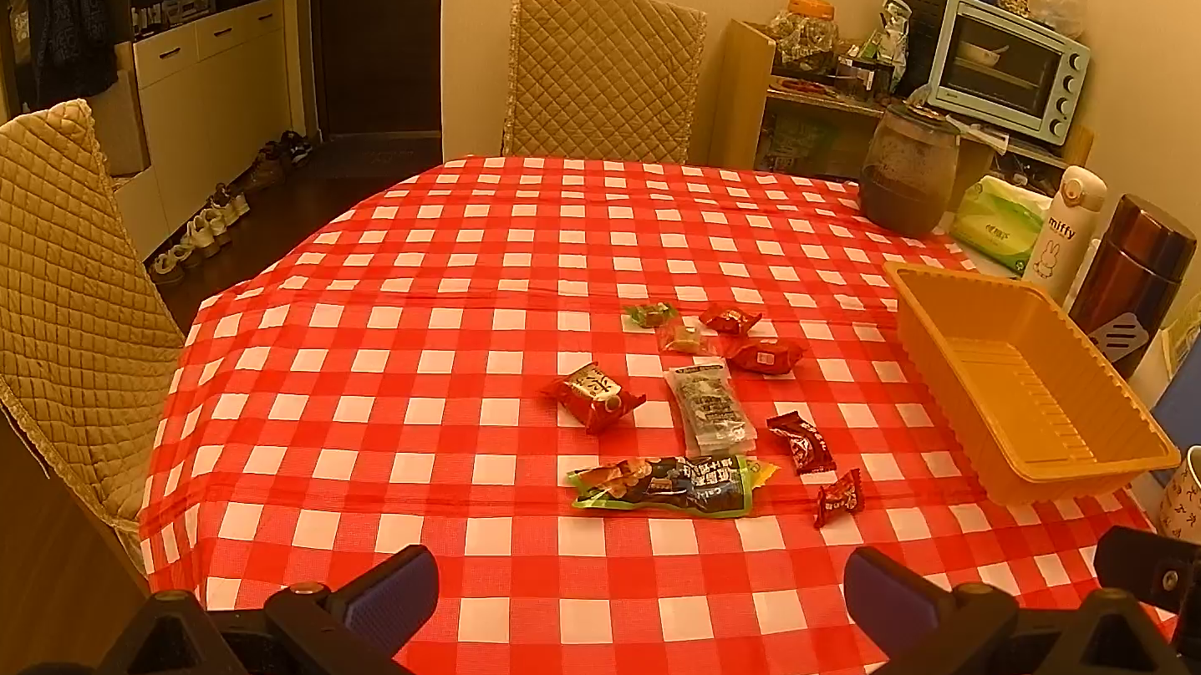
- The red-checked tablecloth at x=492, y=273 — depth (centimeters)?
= 57.2
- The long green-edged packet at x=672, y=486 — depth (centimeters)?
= 37.9
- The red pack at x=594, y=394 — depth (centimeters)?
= 41.8
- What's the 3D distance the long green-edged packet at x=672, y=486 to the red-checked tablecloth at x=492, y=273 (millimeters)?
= 303
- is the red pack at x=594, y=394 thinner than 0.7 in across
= no
